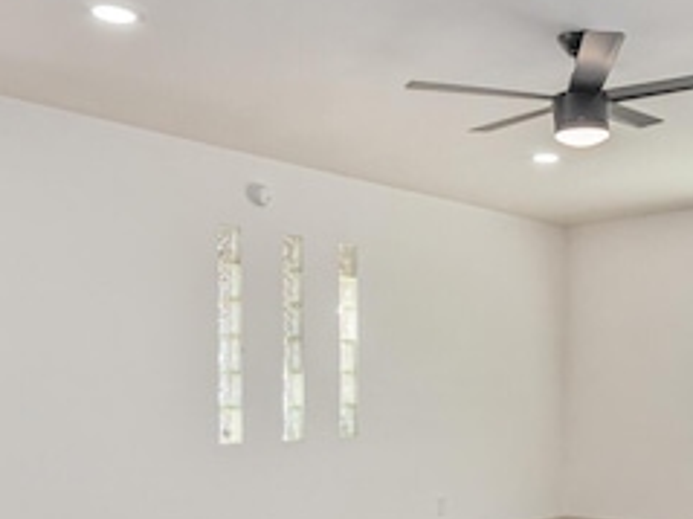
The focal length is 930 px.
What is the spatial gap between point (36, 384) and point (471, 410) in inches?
128

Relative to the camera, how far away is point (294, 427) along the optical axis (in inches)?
236

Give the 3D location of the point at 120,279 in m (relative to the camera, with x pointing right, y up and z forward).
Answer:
(-1.18, -0.14, 5.41)

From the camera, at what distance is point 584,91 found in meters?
3.69

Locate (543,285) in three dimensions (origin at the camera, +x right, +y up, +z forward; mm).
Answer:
(1667, -217, 7725)

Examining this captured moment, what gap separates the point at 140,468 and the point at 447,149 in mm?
2494

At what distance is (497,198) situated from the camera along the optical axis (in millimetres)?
6902

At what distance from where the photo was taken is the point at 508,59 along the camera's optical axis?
398 centimetres

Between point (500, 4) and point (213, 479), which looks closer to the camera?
point (500, 4)

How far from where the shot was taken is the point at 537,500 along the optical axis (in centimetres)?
746

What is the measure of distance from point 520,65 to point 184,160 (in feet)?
7.83

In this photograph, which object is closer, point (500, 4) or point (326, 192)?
point (500, 4)

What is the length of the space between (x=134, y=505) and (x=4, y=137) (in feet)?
6.54

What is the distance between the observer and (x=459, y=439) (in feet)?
22.8

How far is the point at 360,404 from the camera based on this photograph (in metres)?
6.37

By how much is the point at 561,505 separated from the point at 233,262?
12.1ft

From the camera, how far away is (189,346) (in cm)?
563

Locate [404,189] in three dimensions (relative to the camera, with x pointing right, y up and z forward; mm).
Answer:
(438, 476, 6754)

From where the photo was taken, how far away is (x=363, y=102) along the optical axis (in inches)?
186

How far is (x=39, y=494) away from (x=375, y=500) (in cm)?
227

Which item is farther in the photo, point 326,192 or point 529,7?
point 326,192
